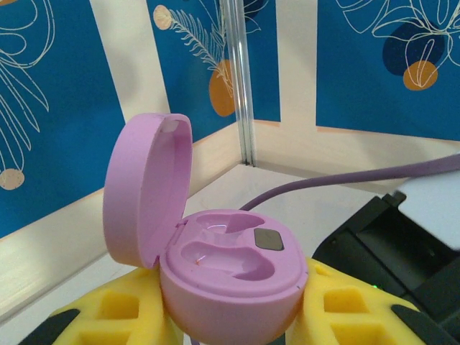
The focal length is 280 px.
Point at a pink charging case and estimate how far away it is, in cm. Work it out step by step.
Position in the image: (210, 285)
Opposite edges: (114, 148), (282, 332)
Size in the image = √((282 − 114)² + (332 − 148)²) = 249 px
Actual size ≈ 5.8 cm
Depth = focal length × actual size ÷ size in the image = 280 × 5.8 ÷ 249 = 6.5 cm
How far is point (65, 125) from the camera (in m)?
0.514
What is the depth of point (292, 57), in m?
0.747
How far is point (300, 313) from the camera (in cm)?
6.7
